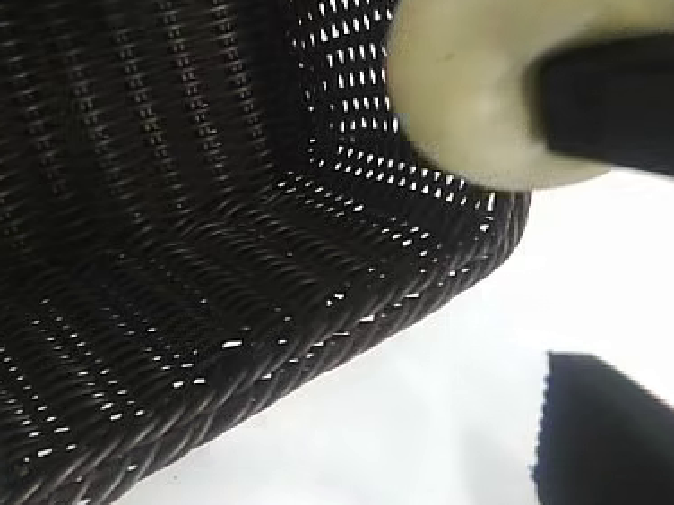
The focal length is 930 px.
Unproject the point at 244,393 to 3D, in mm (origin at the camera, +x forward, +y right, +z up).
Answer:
(241, -25, -37)

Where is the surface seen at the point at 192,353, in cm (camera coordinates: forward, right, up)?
(25.1, -4.1, -2.8)

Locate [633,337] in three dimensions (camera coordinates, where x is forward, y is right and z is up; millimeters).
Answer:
(565, 177, -51)

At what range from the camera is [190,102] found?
32.2 cm

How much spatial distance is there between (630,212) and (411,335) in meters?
0.17

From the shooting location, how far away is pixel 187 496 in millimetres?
384

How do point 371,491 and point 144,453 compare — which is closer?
point 144,453

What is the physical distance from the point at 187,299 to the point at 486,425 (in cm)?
26.4

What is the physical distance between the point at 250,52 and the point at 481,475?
0.28 metres

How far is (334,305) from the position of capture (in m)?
0.26

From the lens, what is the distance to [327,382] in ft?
1.39

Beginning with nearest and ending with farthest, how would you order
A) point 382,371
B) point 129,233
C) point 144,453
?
point 144,453
point 129,233
point 382,371

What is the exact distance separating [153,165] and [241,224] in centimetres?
3.8

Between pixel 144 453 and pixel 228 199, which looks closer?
pixel 144 453

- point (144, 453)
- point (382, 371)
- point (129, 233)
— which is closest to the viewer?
point (144, 453)

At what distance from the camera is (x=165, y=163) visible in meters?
0.32

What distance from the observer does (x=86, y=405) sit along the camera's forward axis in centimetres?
23.8

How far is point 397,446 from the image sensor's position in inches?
17.95

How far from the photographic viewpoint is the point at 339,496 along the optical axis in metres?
0.44

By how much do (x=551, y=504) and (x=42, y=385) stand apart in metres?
0.17

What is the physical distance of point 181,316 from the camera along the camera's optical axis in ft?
0.88
